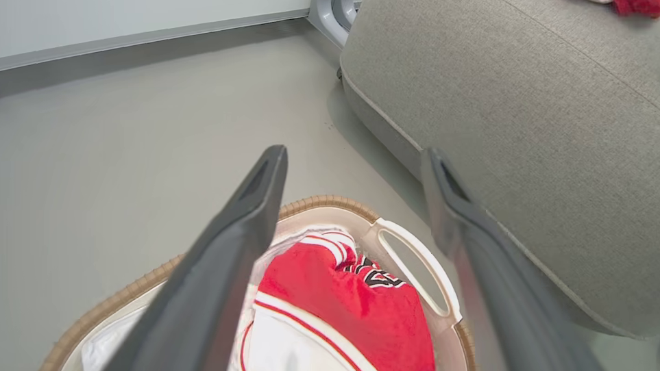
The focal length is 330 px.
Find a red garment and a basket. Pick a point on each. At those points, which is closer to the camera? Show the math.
Red garment: at (326, 287), depth ≈ 30.6 cm
Basket: at (320, 210), depth ≈ 37.1 cm
Comparison: 30.6 < 37.1
Answer: red garment
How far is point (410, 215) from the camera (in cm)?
57.9
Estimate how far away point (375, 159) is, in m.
0.64
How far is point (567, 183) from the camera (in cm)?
36.6
